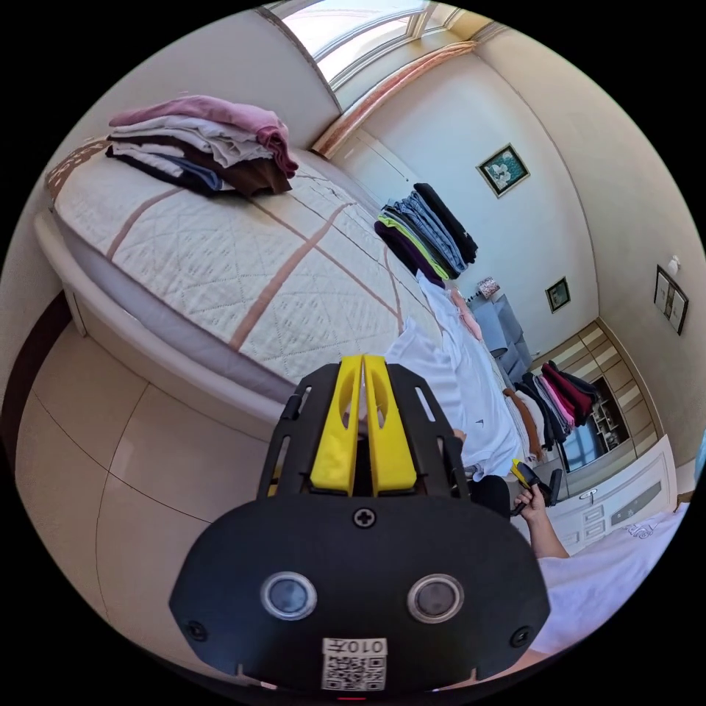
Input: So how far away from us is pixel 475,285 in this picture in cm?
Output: approximately 238.4 centimeters
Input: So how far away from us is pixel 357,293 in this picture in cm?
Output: approximately 28.3 centimeters
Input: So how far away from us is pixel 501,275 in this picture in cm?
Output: approximately 221.8 centimeters
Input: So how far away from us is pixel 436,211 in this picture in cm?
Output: approximately 57.2 centimeters
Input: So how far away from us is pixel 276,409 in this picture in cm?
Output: approximately 24.3 centimeters
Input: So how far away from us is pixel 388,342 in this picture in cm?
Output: approximately 28.5 centimeters
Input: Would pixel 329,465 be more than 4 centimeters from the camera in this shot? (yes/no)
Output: yes
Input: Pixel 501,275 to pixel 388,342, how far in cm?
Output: approximately 292.4 centimeters
